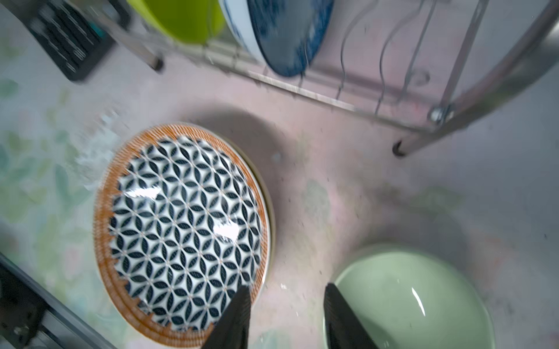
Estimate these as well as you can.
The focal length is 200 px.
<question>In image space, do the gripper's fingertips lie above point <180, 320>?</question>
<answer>Yes.</answer>
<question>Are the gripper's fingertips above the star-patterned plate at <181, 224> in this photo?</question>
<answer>No.</answer>
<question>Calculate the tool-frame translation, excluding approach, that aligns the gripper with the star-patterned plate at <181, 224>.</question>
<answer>Left by 11.4 centimeters; down by 5.3 centimeters.</answer>
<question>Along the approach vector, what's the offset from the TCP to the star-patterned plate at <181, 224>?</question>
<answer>Roughly 11.9 centimeters.</answer>
